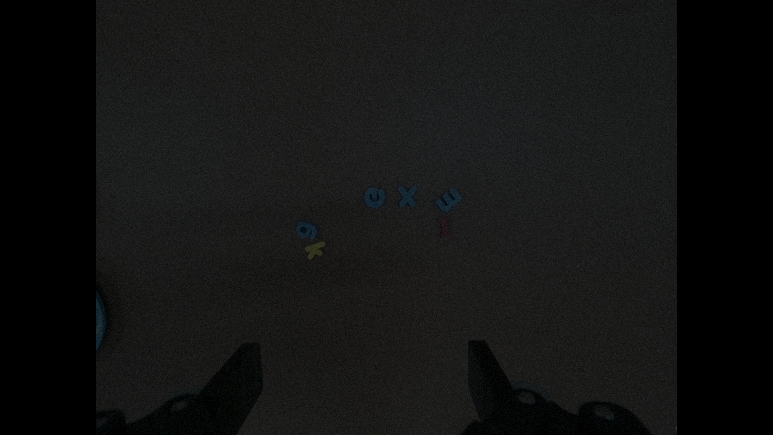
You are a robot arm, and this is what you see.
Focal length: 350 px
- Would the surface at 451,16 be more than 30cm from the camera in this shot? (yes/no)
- yes
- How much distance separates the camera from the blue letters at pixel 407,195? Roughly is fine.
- roughly 55cm
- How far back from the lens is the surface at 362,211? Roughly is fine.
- roughly 56cm
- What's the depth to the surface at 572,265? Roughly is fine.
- roughly 56cm
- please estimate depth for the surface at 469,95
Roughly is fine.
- roughly 52cm
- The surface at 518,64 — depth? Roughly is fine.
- roughly 51cm
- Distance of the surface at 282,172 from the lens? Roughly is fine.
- roughly 55cm
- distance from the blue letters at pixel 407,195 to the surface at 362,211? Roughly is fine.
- roughly 8cm
